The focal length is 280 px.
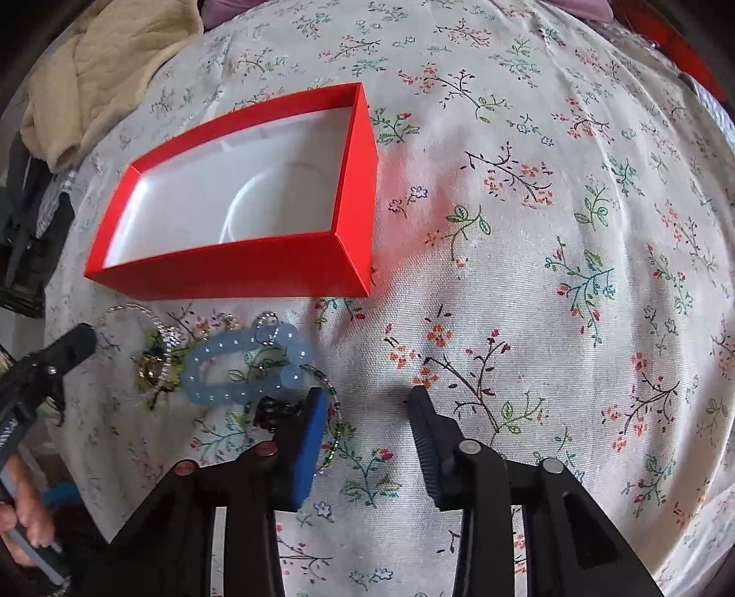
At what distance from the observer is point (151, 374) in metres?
0.153

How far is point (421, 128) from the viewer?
0.146 metres

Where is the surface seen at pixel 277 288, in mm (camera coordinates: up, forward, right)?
(16, 127, -42)

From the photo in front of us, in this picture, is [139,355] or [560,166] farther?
[139,355]

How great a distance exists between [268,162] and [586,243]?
17.4 cm

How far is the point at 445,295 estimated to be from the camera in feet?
0.404

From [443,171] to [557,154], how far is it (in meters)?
0.084

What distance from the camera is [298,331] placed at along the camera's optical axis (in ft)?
0.453

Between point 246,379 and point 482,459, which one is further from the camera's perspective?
point 246,379

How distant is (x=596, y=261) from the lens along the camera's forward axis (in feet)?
0.374

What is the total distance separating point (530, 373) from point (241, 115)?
0.199 m

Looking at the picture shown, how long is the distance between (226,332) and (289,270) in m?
0.068

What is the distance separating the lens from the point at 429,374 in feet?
0.394

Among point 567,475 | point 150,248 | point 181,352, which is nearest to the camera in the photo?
point 567,475

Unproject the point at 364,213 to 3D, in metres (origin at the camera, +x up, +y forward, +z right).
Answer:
(0.047, 0.114, -0.002)

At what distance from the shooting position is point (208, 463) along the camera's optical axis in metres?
0.131

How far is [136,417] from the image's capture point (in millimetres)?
148

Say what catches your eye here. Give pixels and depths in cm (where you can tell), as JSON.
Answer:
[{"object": "pale blue bead bracelet", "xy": [243, 362]}, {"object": "bedspread", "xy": [551, 229], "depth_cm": 12.1}]
